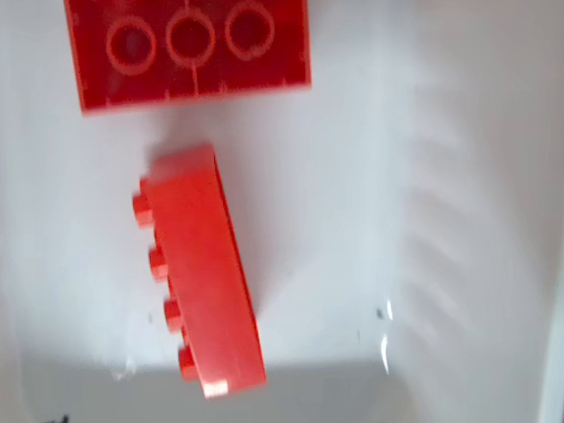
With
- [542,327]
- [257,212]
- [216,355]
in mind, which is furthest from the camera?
[257,212]

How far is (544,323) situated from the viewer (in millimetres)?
125

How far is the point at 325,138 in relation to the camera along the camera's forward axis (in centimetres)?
16.6

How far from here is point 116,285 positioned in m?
0.17

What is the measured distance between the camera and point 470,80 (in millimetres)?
140

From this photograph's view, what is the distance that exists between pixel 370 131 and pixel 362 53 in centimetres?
2.3

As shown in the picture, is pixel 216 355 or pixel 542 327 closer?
pixel 542 327

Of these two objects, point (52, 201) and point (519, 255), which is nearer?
point (519, 255)

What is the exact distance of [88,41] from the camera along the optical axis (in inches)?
4.95

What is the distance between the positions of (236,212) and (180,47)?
0.189 ft

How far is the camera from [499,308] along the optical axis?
140 mm

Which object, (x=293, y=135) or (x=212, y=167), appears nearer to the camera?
(x=212, y=167)

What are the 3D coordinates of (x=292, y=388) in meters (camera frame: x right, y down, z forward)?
(0.002, 0.059, 0.193)

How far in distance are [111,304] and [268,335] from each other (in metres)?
0.06

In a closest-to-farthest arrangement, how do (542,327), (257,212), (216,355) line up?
1. (542,327)
2. (216,355)
3. (257,212)

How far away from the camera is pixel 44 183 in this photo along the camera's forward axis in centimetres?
15.5

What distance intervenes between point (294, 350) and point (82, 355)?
0.07 m

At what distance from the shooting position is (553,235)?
0.391 ft

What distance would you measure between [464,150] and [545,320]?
45 mm

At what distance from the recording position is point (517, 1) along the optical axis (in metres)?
0.12

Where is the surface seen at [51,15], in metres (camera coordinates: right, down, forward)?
(-0.070, -0.055, 0.140)

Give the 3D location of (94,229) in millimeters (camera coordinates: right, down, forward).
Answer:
(-63, 5, 163)
